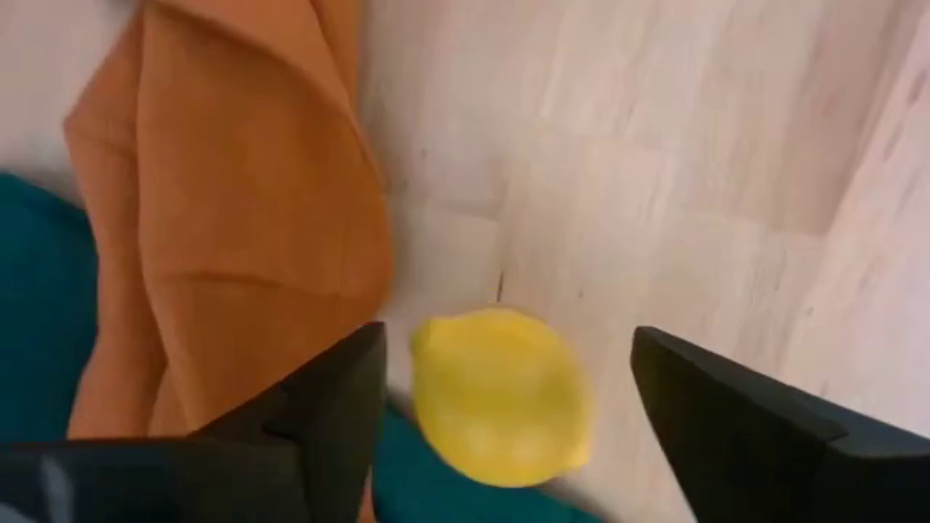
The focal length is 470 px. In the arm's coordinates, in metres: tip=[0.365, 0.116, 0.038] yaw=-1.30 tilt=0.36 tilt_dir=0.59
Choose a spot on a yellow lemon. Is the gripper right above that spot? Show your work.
Yellow lemon: at (502, 404)
Where the gripper would land: (507, 344)
Gap right in the image ≈ -0.001 m
Gap up in the image ≈ -0.014 m
Image right, in the arm's axes = (cos(yaw), sin(yaw)) = (cos(-1.30), sin(-1.30)) = (0.267, -0.964)
Image up, in the arm's axes = (-sin(yaw), cos(yaw)) = (0.964, 0.267)
Move = gap right × image right + gap up × image up = -0.001 × (0.267, -0.964) + (-0.014) × (0.964, 0.267) = (-0.014, -0.003) m
Target = tip + move = (0.365, 0.116) + (-0.014, -0.003) = (0.351, 0.113) m
Distance to move = √((-0.014)² + (-0.003)²) = 0.014 m
Lined up (within 0.02 m)? 0.014 < 0.02, so yes
